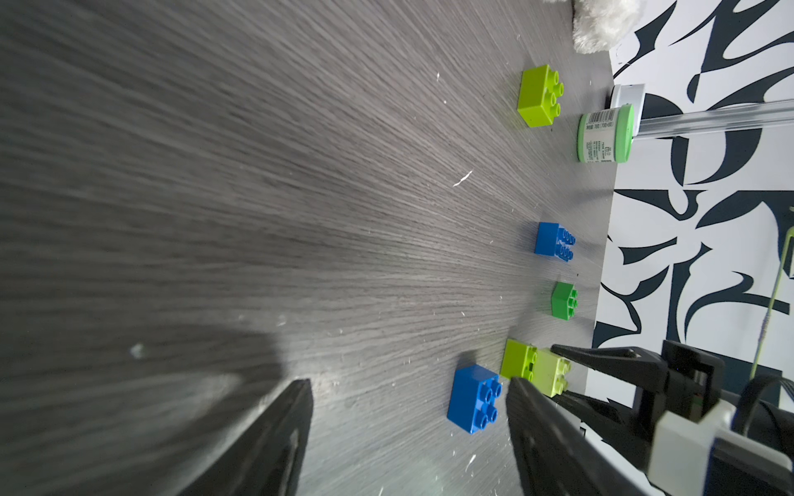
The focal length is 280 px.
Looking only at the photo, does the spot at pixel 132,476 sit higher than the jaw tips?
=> No.
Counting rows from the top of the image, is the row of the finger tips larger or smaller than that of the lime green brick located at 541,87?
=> Larger.
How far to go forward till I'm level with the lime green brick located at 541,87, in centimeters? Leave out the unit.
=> 17.4
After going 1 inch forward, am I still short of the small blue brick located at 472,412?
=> Yes.
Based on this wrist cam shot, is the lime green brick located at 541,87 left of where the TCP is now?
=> No.
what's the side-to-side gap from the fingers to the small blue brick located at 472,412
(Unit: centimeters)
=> right 4.5
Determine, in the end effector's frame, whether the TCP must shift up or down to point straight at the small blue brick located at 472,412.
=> down
